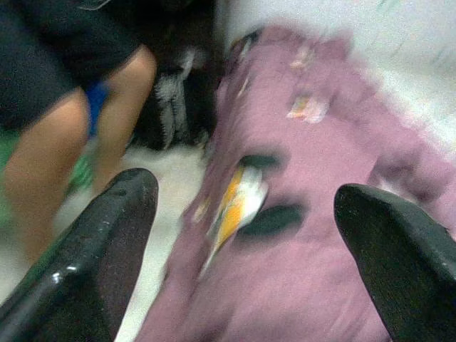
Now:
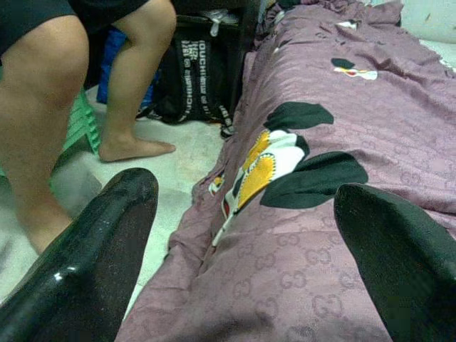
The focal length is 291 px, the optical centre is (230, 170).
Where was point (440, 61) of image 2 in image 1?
[374, 96]
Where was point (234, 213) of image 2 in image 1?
[217, 246]
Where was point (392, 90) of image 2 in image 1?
[331, 132]
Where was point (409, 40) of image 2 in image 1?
[351, 76]
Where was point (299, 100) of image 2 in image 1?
[257, 152]
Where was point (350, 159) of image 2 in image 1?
[292, 204]
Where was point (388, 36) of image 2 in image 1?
[334, 73]
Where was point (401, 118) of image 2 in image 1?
[334, 160]
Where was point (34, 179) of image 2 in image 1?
[45, 227]
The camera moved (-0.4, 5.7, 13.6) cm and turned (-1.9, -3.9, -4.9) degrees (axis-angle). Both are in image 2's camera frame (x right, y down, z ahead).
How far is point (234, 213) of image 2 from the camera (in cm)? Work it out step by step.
In image 1: (217, 246)
Lens distortion: small
Without the rotation = (217, 246) rotated by (1.9, 3.9, 4.9) degrees = (231, 235)
Shift in y = 235 - 213 = 22 px
Pixels from centre = 235 - 170 = 65 px
Depth = (focal length * move down - pixels from centre * move ahead) / shift = (291 * 5.7 - 65 * 13.6) / 22 = (1658.7 - 884) / 22 = 774.7 / 22 = 35.2 cm
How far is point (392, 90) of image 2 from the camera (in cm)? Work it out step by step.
In image 1: (331, 132)
Lens distortion: small
Without the rotation = (331, 132) rotated by (1.9, 3.9, 4.9) degrees = (358, 131)
Shift in y = 131 - 90 = 41 px
Pixels from centre = 131 - 170 = -39 px
Depth = (focal length * move down - pixels from centre * move ahead) / shift = (291 * 5.7 - (-39) * 13.6) / 41 = (1658.7 - (-530.4)) / 41 = 2189.1 / 41 = 53.4 cm
